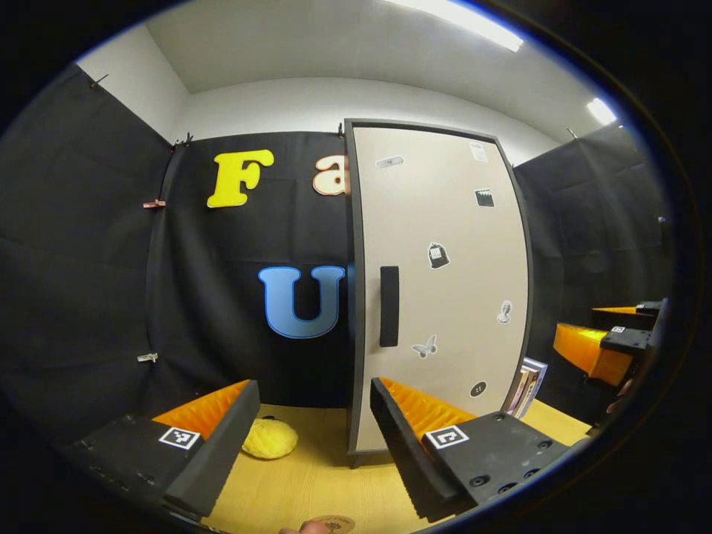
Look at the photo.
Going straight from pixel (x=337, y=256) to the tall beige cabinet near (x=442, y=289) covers 53.4cm.
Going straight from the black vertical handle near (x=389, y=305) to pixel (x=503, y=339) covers 29.9cm.
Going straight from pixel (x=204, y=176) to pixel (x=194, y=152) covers 19.9cm.
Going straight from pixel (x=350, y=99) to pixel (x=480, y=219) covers 113.3cm.
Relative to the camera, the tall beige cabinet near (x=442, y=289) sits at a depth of 40.9cm.
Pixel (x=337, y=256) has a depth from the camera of 88.4cm.
